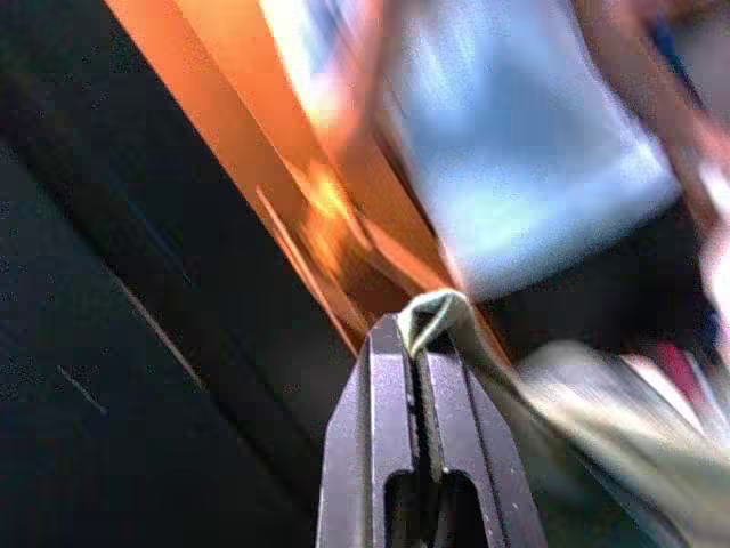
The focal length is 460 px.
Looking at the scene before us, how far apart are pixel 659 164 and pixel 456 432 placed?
0.71 m

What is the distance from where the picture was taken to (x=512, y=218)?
2.167ft

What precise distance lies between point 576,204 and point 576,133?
0.10 meters

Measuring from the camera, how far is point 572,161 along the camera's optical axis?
0.62 meters

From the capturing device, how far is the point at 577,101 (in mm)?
607

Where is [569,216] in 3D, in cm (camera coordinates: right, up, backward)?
(28.2, 7.4, -63.3)

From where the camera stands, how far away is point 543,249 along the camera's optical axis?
0.65m

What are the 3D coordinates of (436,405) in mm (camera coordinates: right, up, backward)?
(12, -23, -76)

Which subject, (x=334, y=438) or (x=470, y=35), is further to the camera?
(x=470, y=35)

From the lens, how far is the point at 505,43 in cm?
58.7

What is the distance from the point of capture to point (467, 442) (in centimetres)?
7.0

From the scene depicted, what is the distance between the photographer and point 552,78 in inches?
23.59

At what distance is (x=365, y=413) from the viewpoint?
75 millimetres

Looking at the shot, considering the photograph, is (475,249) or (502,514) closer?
(502,514)

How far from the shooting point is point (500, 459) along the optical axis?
70 millimetres

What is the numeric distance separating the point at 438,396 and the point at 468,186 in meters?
0.62

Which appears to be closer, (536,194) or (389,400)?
(389,400)

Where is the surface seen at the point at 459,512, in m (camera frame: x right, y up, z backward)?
(0.014, -0.036, -0.068)

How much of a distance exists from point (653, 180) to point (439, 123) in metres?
0.30

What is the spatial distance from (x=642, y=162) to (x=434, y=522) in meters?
0.69

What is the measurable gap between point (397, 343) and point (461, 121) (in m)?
0.60
